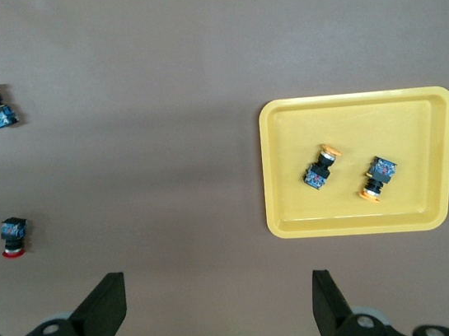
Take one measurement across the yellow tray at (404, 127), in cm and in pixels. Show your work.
True size ≈ 26.0 cm
Opposite edges: (355, 94), (365, 233)
Size in pixels = √((365 - 355)² + (233 - 94)²) = 139 px
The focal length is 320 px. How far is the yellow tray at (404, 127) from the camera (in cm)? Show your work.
Distance from the camera = focal length · true size / size in pixels = 320 · 26.0 / 139 = 59.9 cm
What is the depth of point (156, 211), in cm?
64.5
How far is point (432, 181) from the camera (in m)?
0.591
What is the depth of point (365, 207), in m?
0.619
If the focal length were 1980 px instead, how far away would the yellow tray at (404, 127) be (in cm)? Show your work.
Distance from the camera = focal length · true size / size in pixels = 1980 · 26.0 / 139 = 370.4 cm
